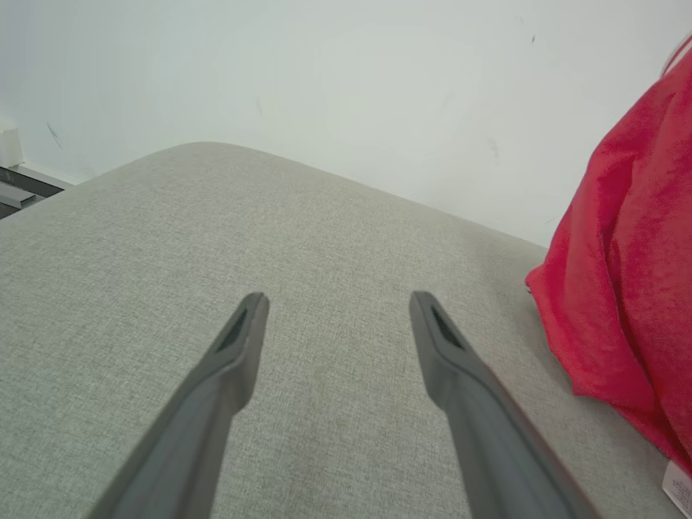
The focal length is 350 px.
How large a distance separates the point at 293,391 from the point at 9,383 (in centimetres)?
14.1

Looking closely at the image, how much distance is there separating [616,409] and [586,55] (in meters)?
0.513

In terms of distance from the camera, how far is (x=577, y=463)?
0.680 feet

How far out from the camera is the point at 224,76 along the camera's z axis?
611 mm

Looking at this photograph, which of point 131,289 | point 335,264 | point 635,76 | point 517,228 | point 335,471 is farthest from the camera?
point 517,228

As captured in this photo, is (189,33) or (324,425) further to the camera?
(189,33)

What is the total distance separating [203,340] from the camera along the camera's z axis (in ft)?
0.667

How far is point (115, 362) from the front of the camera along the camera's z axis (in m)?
0.182

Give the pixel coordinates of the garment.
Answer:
[683,252]

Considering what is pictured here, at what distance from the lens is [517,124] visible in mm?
577

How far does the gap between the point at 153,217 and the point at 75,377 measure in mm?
149

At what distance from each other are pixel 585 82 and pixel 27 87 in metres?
1.054

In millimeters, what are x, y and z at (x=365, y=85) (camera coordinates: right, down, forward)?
(31, -287, 581)

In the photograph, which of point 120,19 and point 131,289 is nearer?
point 131,289

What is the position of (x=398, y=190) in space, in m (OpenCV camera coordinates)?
(0.097, -0.127, 0.665)

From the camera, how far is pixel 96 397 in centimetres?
16.8

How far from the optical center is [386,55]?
55.3cm

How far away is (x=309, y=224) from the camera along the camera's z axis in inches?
12.97
